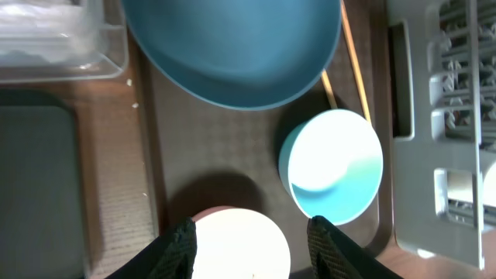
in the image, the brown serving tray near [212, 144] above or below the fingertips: Above.
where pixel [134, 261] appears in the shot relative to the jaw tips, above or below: Below.
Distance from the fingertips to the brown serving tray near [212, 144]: 7 in.
